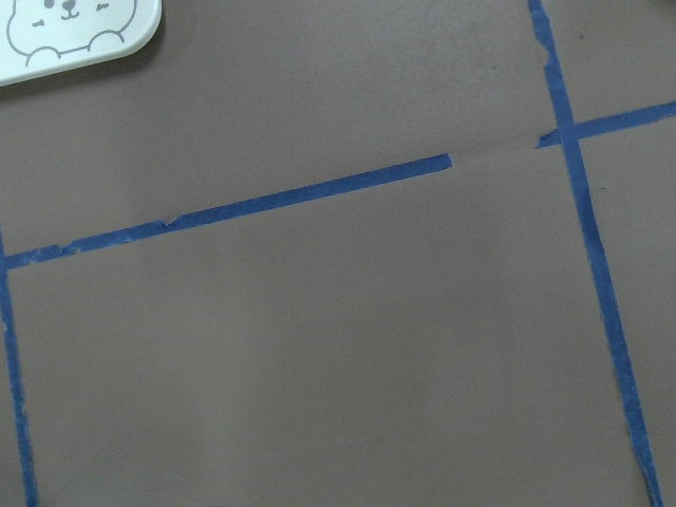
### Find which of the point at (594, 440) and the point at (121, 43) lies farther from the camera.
The point at (121, 43).

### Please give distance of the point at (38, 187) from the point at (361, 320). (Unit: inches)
9.8 inches.

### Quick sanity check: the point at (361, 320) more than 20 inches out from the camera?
No.

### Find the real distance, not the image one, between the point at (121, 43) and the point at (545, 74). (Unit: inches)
11.3 inches.

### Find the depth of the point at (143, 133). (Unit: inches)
13.4 inches.

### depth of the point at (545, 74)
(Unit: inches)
12.0 inches.

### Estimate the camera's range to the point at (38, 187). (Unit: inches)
13.7 inches.

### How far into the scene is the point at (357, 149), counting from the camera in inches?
12.5 inches.

